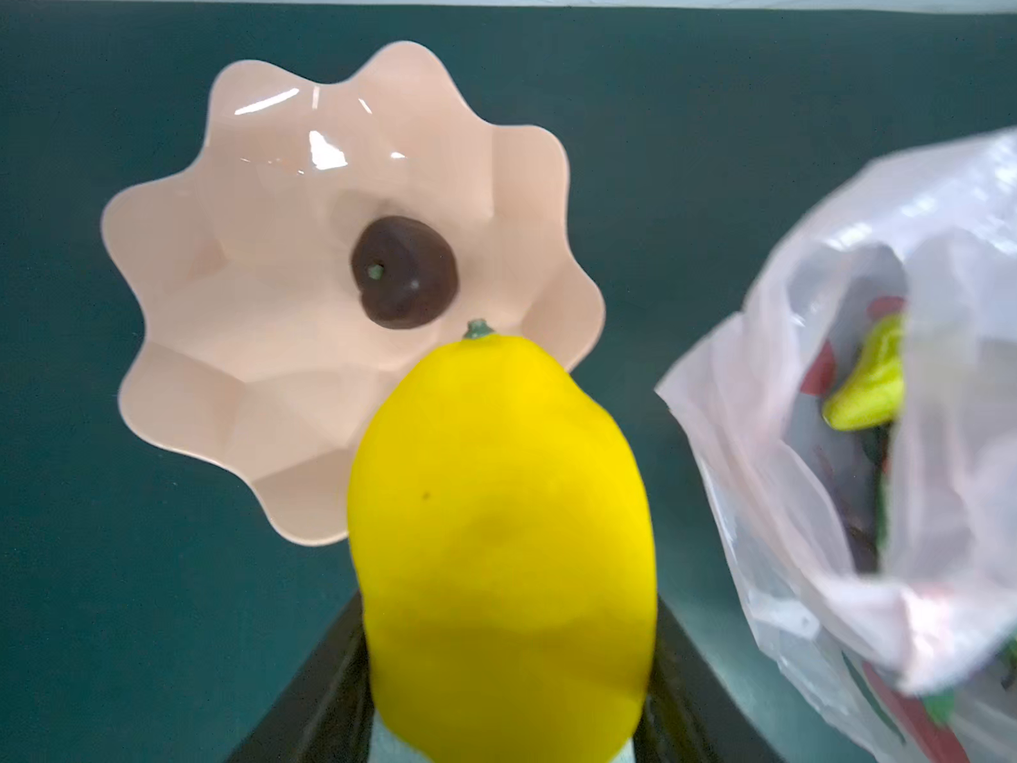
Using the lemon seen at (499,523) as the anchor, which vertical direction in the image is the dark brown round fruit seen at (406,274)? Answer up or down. up
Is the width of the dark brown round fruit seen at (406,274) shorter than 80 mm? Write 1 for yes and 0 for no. 1
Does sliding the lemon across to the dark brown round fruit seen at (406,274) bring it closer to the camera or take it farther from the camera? farther
